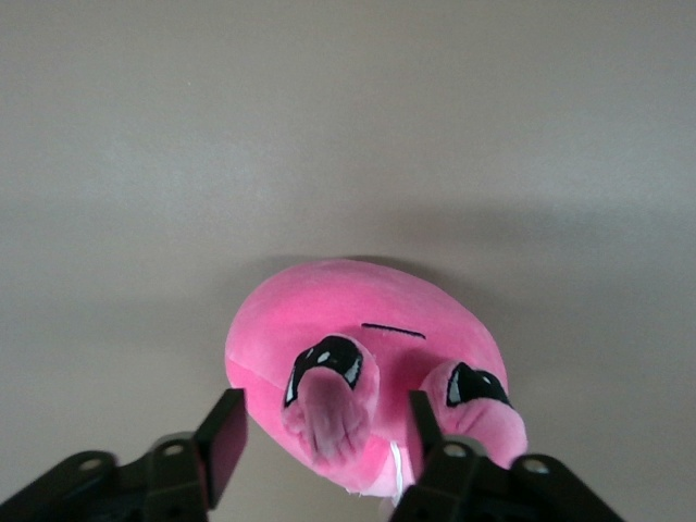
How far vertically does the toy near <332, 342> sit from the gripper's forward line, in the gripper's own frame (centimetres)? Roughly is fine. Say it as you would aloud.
two centimetres up
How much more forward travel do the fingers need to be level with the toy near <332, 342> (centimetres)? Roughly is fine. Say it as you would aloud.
four centimetres
